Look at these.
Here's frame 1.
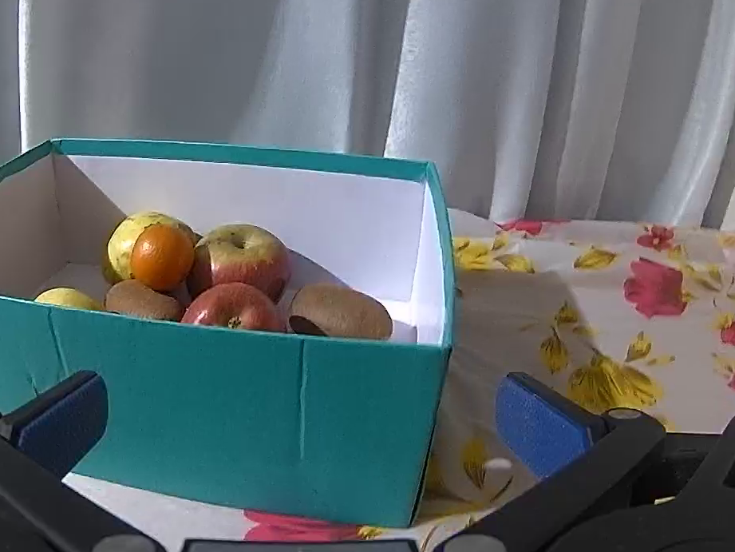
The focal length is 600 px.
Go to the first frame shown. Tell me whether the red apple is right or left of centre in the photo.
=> left
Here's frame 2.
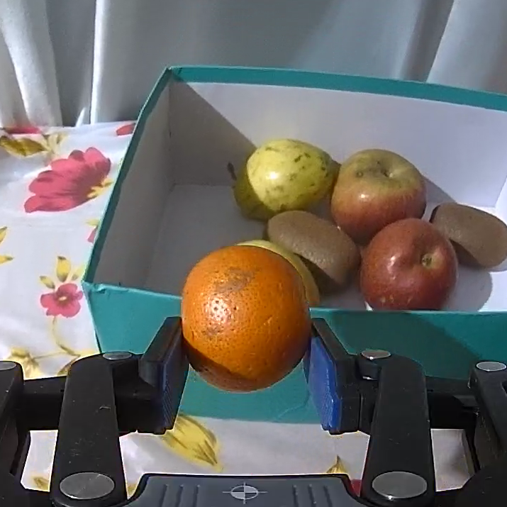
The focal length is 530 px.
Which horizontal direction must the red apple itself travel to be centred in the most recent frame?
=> left
